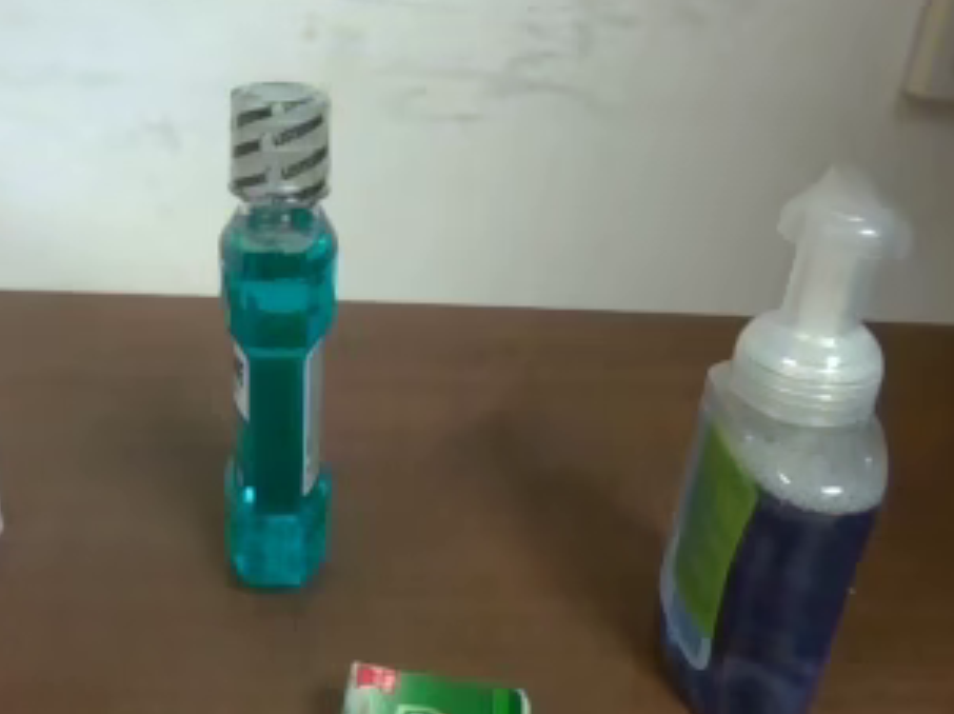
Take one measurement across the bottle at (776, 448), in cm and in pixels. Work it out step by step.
Real size ≈ 5.5 cm
Edges: (698, 430), (886, 475)
Apparent size = √((886 − 698)² + (475 − 430)²) = 193 px
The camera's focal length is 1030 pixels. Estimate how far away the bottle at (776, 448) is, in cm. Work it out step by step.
Depth = focal length × real size / apparent size = 1030 × 5.5 / 193 = 29.4 cm
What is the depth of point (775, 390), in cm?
29.9
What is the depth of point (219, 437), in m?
0.482
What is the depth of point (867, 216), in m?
0.287
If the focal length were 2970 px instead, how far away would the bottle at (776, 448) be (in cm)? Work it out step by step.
Depth = focal length × real size / apparent size = 2970 × 5.5 / 193 = 84.6 cm
